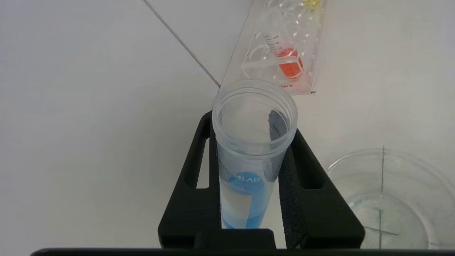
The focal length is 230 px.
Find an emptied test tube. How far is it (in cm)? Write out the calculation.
Position in the image: (272, 26)
Edges: (270, 49), (291, 41)
Size in pixels = √((291 − 270)² + (49 − 41)²) = 22 px
True size ≈ 2.8 cm
Distance = focal length × true size ÷ size in pixels = 230 × 2.8 ÷ 22 = 29.3 cm
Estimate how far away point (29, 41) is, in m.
0.225
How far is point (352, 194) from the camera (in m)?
0.253
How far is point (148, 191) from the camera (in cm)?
32.6
